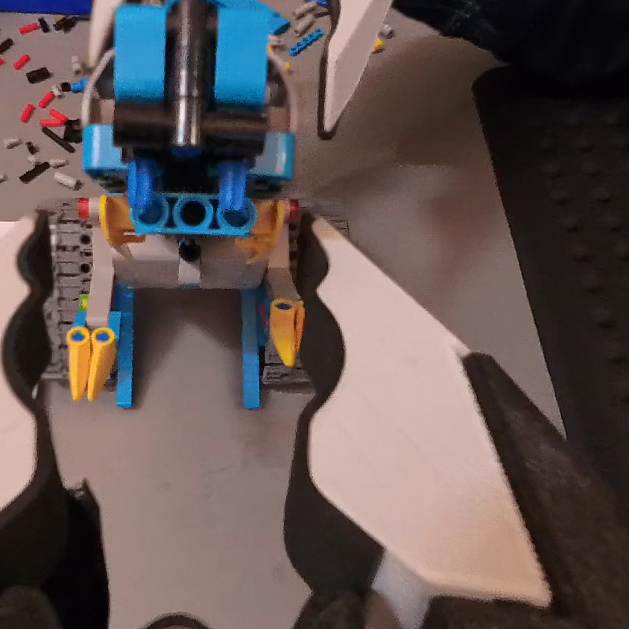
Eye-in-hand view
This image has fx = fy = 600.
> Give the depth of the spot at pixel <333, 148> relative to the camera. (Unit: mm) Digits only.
430
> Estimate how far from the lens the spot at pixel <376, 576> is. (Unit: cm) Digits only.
7.1
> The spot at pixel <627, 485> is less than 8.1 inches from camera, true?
No.
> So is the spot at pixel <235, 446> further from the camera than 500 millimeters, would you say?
No.
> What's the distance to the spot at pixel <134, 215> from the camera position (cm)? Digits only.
11.1
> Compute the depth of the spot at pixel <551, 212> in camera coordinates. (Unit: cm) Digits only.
40.8
